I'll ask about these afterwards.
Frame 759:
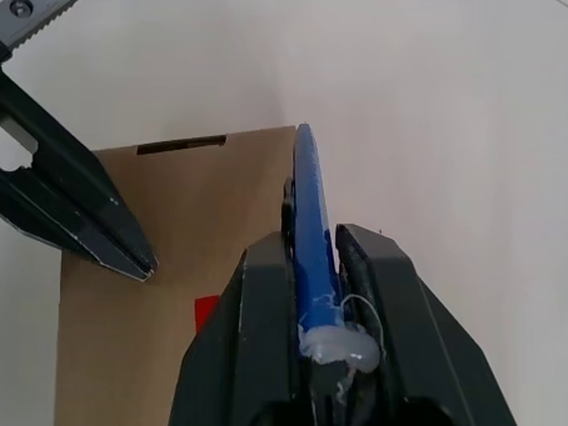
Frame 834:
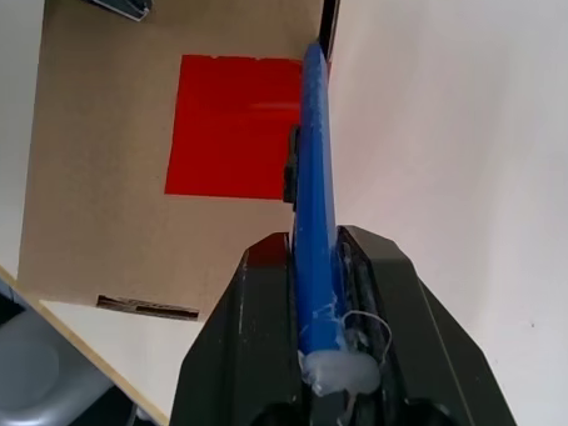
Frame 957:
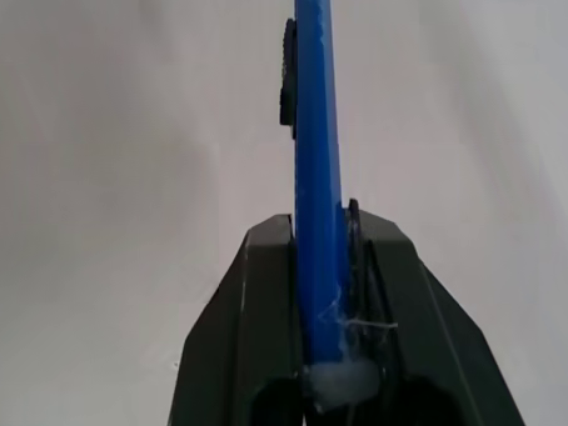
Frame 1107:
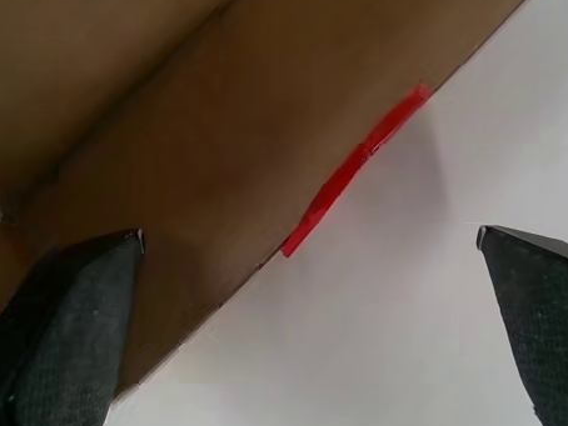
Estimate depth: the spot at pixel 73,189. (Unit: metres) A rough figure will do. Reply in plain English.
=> In camera coordinates, the spot at pixel 73,189 has a depth of 0.12 metres.
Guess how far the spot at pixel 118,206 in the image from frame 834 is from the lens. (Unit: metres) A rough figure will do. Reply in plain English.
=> Looking through the camera, the spot at pixel 118,206 in the image from frame 834 is about 0.14 metres away.
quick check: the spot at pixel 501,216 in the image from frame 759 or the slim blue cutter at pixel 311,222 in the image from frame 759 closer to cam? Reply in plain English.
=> The nearer to the camera, of the spot at pixel 501,216 in the image from frame 759 and the slim blue cutter at pixel 311,222 in the image from frame 759, is the slim blue cutter at pixel 311,222 in the image from frame 759.
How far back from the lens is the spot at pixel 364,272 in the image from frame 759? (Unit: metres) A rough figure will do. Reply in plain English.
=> Looking through the camera, the spot at pixel 364,272 in the image from frame 759 is about 0.08 metres away.
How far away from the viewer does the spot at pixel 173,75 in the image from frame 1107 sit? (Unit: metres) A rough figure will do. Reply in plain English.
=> As far as I can tell, the spot at pixel 173,75 in the image from frame 1107 is 0.13 metres from the camera.
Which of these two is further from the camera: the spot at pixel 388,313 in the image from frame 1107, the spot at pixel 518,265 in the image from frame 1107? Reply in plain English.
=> Of the spot at pixel 388,313 in the image from frame 1107 and the spot at pixel 518,265 in the image from frame 1107, the more distant from the viewpoint is the spot at pixel 388,313 in the image from frame 1107.
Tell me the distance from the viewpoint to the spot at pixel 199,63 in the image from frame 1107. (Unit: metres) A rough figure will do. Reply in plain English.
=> The picture puts the spot at pixel 199,63 in the image from frame 1107 at a depth of 0.13 metres.
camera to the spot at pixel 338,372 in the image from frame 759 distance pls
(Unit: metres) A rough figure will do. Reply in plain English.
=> The depth of the spot at pixel 338,372 in the image from frame 759 is 0.06 metres.
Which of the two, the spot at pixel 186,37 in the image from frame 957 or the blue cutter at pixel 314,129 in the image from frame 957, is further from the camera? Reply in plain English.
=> Of the spot at pixel 186,37 in the image from frame 957 and the blue cutter at pixel 314,129 in the image from frame 957, the camera is farther from the spot at pixel 186,37 in the image from frame 957.
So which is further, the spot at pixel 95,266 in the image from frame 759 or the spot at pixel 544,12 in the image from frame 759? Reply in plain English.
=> Comparing the spot at pixel 95,266 in the image from frame 759 with the spot at pixel 544,12 in the image from frame 759, the object at greater depth is the spot at pixel 544,12 in the image from frame 759.
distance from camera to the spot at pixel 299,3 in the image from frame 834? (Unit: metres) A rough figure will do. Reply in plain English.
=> In camera coordinates, the spot at pixel 299,3 in the image from frame 834 has a depth of 0.14 metres.
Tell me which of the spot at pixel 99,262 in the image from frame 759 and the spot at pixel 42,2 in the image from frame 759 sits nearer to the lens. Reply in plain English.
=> Comparing how far the spot at pixel 99,262 in the image from frame 759 and the spot at pixel 42,2 in the image from frame 759 are from the camera, the nearer is the spot at pixel 42,2 in the image from frame 759.
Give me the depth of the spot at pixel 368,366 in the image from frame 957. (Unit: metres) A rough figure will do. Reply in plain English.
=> The distance from the camera to the spot at pixel 368,366 in the image from frame 957 is 0.06 metres.
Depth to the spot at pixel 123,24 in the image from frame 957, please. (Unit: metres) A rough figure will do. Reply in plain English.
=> The spot at pixel 123,24 in the image from frame 957 appears at a camera distance of 0.15 metres.
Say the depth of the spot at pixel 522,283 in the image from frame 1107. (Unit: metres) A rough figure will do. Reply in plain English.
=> The distance from the camera to the spot at pixel 522,283 in the image from frame 1107 is 0.09 metres.
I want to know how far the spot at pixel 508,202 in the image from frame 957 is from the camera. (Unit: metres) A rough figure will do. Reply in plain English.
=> The spot at pixel 508,202 in the image from frame 957 sits 0.17 metres from the camera.
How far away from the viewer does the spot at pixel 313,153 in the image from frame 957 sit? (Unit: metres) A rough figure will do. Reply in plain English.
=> The spot at pixel 313,153 in the image from frame 957 sits 0.07 metres from the camera.
